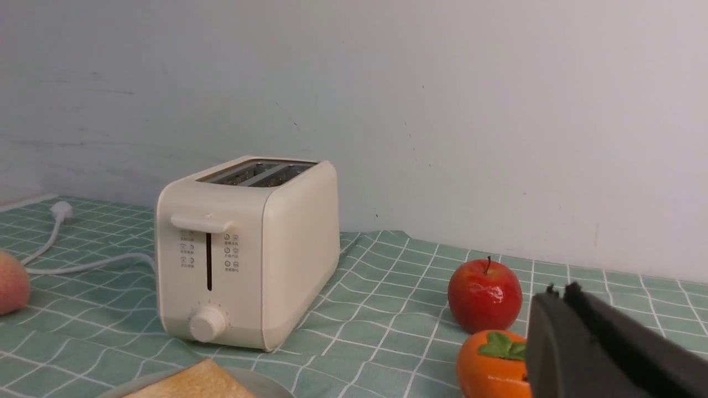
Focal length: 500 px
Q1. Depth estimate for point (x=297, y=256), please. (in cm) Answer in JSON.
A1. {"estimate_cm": 52.1}

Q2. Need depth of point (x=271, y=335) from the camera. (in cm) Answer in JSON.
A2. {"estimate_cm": 48.6}

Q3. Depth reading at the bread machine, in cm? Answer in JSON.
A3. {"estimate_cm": 46.2}

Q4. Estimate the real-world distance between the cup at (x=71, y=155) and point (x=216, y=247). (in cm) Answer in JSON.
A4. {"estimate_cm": null}

